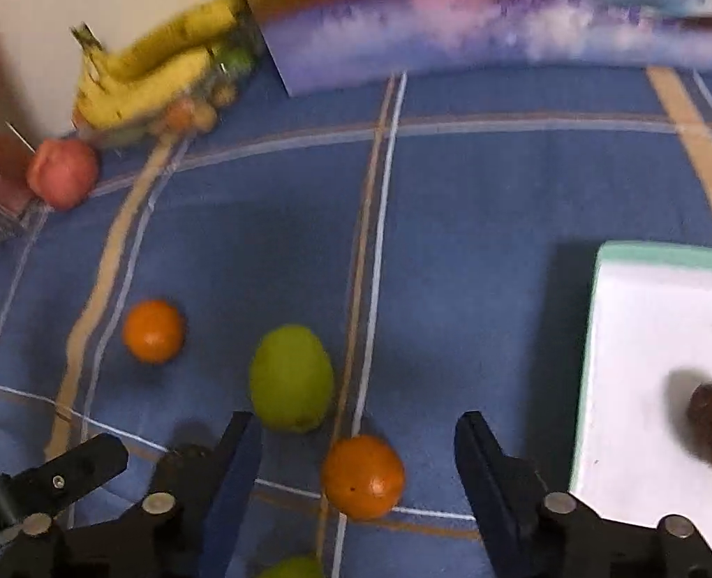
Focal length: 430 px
The green fruit at (290, 380) has a depth from the camera of 182 millimeters.
Of the point at (151, 106) and the point at (408, 542), the shallower in depth is the point at (408, 542).
Between the point at (614, 403) and the point at (161, 65), the one that comes first in depth is the point at (614, 403).
Of the point at (10, 424) and the orange at (361, 476), the shallower in depth is the orange at (361, 476).
Of the point at (521, 240) and the point at (659, 355), the more remote from the camera is the point at (521, 240).
